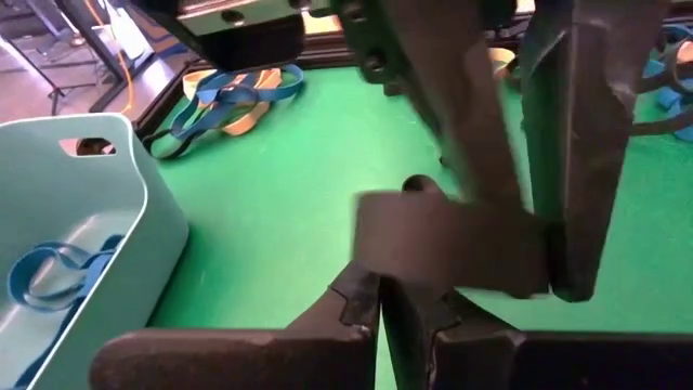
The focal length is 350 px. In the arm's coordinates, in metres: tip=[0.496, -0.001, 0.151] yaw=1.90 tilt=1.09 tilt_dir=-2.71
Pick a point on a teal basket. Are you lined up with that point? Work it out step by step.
Teal basket: at (78, 199)
Going straight down, the gripper lands at: (415, 387)
Offset right in the image: about -0.318 m
Offset up in the image: about 0.177 m
Image right, in the arm's axes = (cos(yaw), sin(yaw)) = (cos(1.90), sin(1.90)) = (-0.323, 0.946)
Image up, in the arm's axes = (-sin(yaw), cos(yaw)) = (-0.946, -0.323)
Move = offset right * image right + offset up * image up = -0.318 * (-0.323, 0.946) + 0.177 * (-0.946, -0.323) = (-0.065, -0.358) m
Target = tip + move = (0.496, -0.001) + (-0.065, -0.358) = (0.431, -0.359) m
Length of the move = sqrt((-0.065)^2 + (-0.358)^2) = 0.364 m
Lined up (within 0.02 m)? 0.364 >= 0.02, so no
